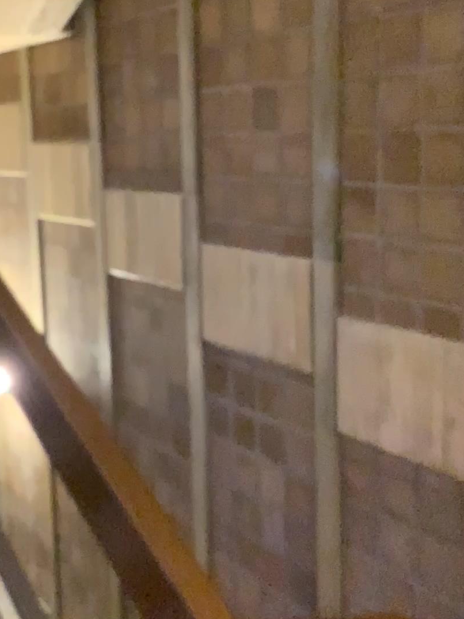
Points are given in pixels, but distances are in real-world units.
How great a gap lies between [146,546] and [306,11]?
3735mm

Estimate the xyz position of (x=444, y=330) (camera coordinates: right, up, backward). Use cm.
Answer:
(91, -9, -410)

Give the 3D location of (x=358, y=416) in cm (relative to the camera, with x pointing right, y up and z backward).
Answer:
(61, -52, -463)

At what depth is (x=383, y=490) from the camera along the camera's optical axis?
455cm

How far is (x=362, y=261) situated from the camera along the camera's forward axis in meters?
4.49

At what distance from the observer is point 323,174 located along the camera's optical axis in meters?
4.61

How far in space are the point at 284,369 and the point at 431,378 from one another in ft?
3.41

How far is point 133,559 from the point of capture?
126 cm

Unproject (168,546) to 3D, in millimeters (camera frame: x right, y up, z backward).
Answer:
(-83, -305, -1217)

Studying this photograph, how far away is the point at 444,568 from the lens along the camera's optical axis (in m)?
4.28

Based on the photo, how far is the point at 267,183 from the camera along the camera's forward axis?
4946 mm

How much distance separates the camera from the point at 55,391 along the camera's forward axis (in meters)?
1.45

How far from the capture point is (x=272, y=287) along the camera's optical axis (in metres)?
5.02

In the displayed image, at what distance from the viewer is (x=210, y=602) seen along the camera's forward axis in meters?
1.14
